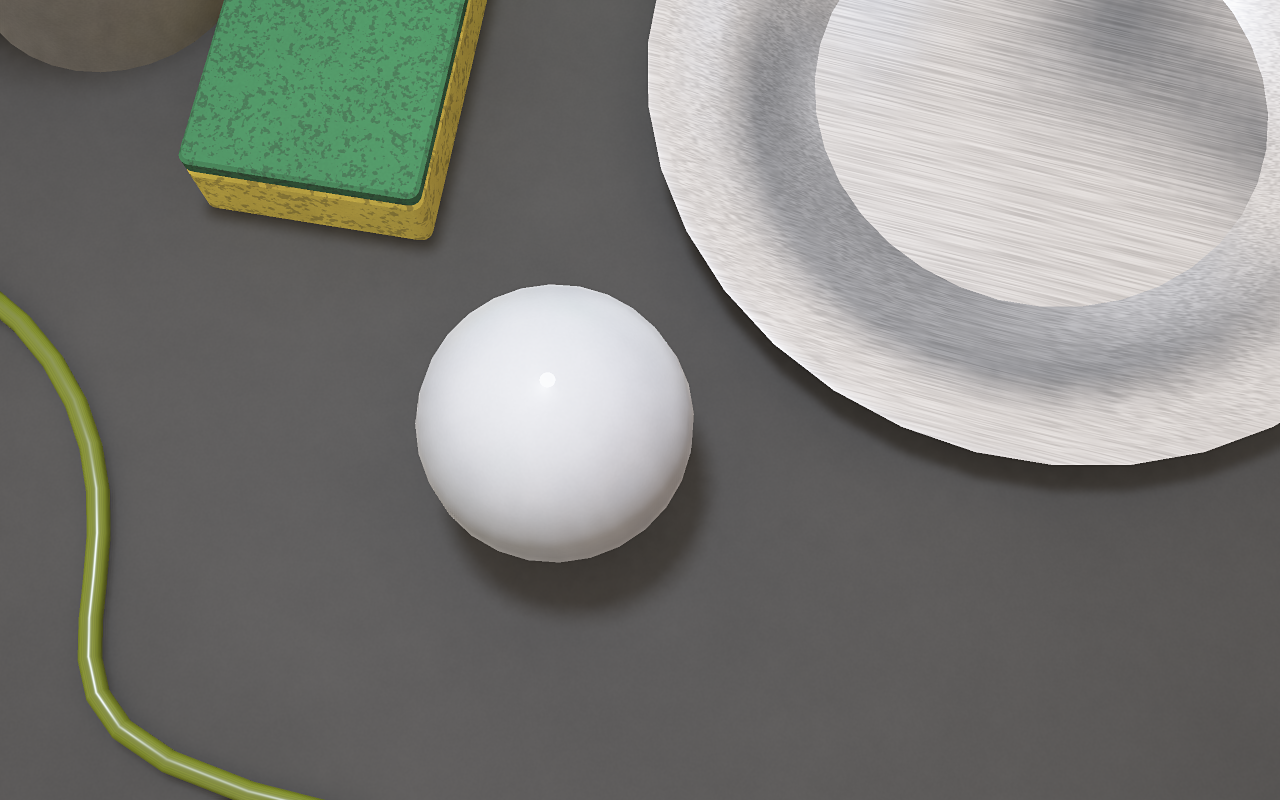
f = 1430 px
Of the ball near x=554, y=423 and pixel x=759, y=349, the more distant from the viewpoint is pixel x=759, y=349.
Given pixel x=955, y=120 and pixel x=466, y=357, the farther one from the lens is pixel x=955, y=120.
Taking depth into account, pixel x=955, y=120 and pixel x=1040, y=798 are 7.3 inches apart.
